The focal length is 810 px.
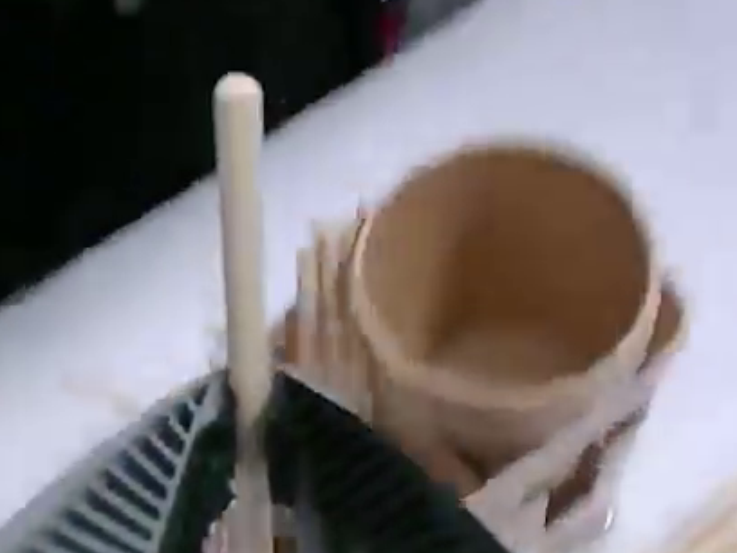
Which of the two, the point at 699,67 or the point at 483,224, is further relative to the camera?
the point at 699,67

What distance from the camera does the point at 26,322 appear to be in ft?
1.465

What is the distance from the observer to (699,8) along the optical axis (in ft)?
1.619

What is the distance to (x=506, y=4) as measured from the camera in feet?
1.704

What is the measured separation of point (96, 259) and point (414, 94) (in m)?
0.213

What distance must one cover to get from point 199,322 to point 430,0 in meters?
1.355

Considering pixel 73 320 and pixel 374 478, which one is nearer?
pixel 374 478

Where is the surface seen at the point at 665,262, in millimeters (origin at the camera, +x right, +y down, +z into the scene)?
(142, -7, 410)

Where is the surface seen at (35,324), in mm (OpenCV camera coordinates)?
(-187, 27, 445)

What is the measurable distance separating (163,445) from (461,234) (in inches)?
6.31

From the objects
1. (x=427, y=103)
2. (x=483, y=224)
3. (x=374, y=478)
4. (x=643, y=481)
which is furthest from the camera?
(x=427, y=103)

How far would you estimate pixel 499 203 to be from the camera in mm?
247

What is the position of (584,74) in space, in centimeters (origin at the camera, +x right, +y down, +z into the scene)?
(12.3, -11.6, 48.1)

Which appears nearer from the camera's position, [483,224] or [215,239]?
[483,224]

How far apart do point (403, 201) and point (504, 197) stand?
0.108ft

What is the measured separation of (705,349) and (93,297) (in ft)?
1.024

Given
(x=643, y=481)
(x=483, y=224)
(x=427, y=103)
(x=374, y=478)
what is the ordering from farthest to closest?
(x=427, y=103) > (x=643, y=481) > (x=483, y=224) > (x=374, y=478)

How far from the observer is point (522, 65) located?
491 mm

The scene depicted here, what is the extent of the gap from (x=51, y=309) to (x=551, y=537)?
29.2cm

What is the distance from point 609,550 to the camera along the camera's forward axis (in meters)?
0.344

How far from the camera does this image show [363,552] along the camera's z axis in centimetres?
9.6

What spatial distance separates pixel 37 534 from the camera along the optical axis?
0.299ft

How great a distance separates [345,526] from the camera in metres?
0.100
